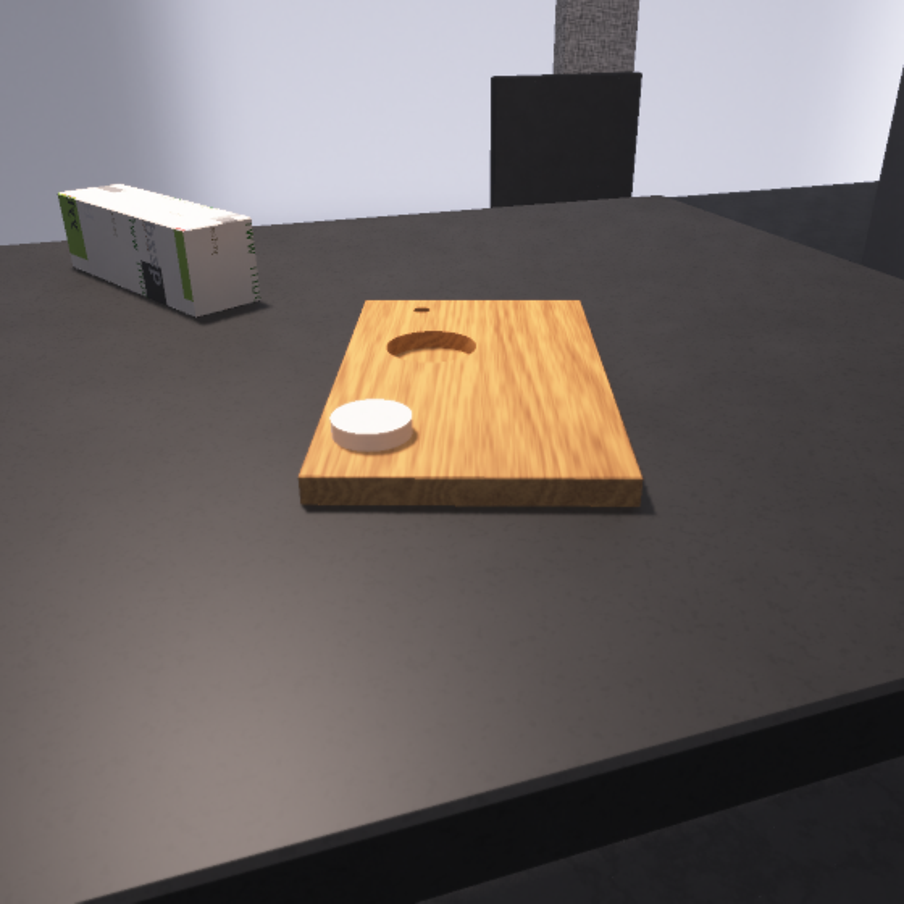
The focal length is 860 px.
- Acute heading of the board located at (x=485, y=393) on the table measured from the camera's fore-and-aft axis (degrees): 2
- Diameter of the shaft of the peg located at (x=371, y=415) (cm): 3.1
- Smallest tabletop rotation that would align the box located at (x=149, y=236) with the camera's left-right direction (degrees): 44
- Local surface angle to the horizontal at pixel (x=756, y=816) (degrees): 0
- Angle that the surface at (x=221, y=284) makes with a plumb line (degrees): 0
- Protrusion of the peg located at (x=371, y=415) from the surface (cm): 0.7
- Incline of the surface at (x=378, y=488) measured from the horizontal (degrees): 90
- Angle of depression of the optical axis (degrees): 27
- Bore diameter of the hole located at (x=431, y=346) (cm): 4.4
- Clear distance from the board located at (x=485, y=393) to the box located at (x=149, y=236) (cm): 7.6
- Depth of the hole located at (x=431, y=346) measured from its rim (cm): 0.9
